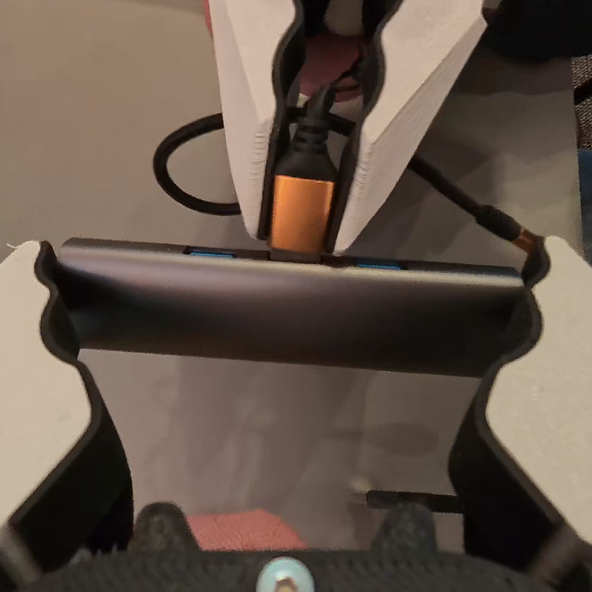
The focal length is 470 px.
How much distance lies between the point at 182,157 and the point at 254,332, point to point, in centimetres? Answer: 17.3
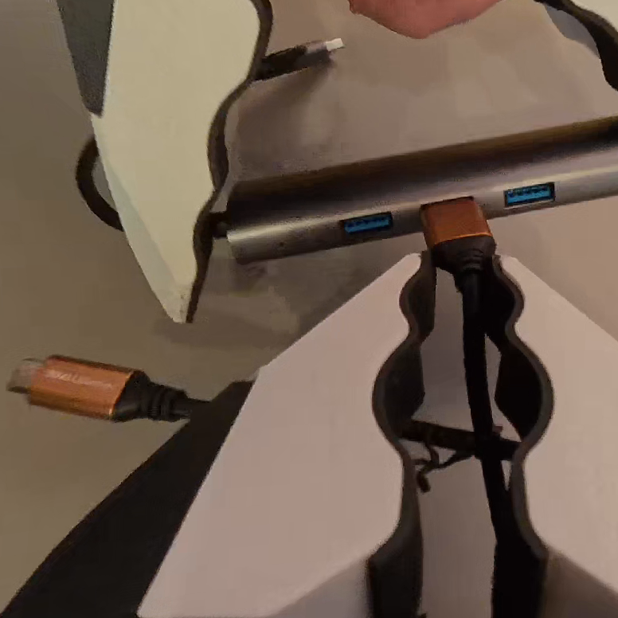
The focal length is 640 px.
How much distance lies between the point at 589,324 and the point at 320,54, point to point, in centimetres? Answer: 23.4
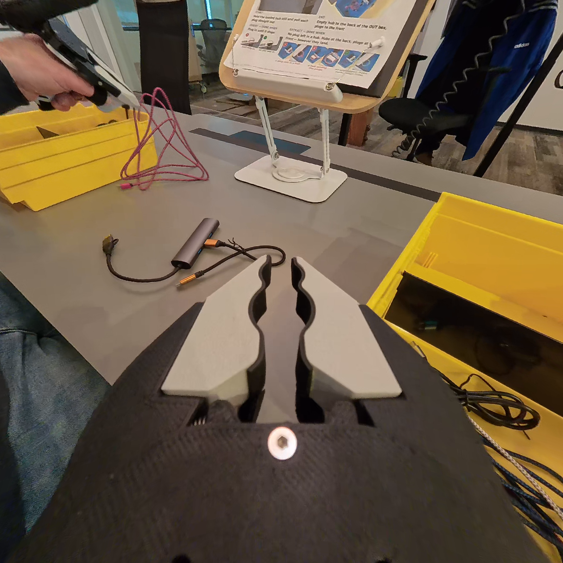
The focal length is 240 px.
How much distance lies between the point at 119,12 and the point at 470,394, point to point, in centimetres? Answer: 623.2
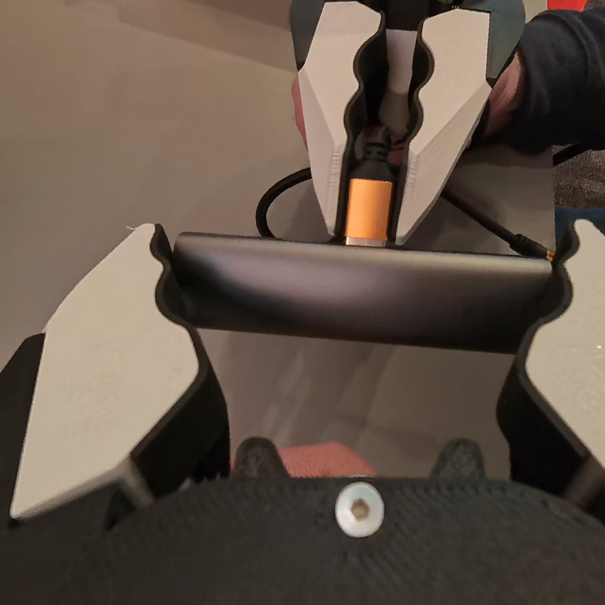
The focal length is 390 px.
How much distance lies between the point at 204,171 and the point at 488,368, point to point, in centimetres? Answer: 23.8
